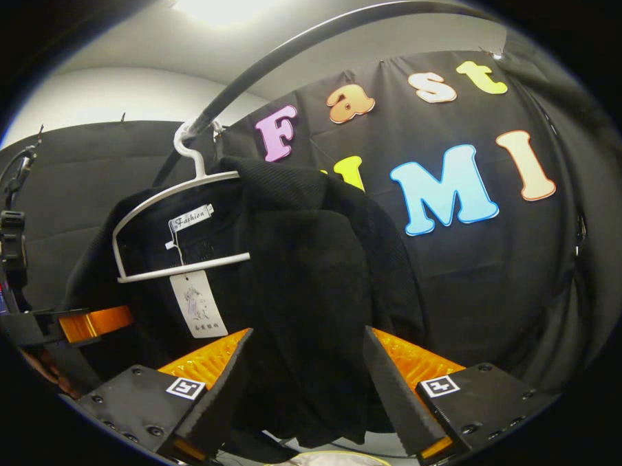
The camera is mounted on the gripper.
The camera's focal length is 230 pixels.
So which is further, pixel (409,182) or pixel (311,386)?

In this photo, of pixel (409,182) and pixel (311,386), the more distant one is pixel (409,182).

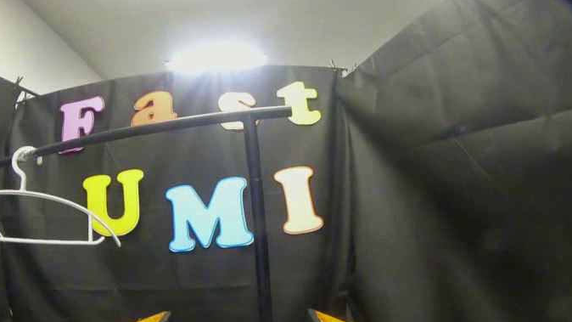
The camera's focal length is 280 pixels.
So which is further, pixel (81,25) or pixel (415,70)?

In this photo, of pixel (81,25) and pixel (415,70), the more distant one is pixel (81,25).

